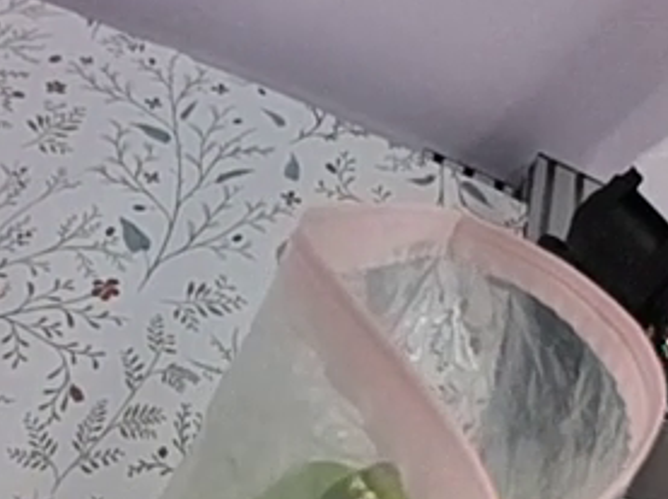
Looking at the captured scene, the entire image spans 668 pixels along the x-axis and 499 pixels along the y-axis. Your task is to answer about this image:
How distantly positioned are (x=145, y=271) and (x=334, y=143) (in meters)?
0.21

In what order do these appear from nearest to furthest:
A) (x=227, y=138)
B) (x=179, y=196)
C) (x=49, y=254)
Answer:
(x=49, y=254) < (x=179, y=196) < (x=227, y=138)

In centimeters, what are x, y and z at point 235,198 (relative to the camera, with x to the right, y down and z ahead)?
(-7.1, -3.7, 59.1)

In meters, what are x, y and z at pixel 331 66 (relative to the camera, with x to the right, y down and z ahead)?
(-0.003, -0.164, 0.728)

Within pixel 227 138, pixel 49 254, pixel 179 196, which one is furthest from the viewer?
pixel 227 138

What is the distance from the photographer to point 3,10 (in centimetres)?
67.4

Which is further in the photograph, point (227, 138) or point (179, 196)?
point (227, 138)

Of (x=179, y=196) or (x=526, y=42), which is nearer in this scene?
(x=179, y=196)

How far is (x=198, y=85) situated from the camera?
67.0 cm

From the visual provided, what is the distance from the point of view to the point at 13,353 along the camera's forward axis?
1.485 ft

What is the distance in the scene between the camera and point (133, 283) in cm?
51.2

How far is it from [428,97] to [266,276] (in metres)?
0.27

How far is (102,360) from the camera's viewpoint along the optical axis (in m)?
0.47

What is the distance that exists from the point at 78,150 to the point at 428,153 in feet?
0.98

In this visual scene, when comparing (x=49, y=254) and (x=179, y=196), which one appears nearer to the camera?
(x=49, y=254)

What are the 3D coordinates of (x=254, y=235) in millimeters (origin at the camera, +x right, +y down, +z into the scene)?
(-55, -10, 571)

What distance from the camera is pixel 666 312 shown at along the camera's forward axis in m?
0.48

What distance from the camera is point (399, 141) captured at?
751 mm

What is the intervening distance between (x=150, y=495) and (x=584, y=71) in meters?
0.49

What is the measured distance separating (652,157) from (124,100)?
1.302 feet

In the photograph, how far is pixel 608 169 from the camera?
72.1cm

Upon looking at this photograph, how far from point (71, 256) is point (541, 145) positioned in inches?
16.65

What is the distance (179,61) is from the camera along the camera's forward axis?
2.250 ft
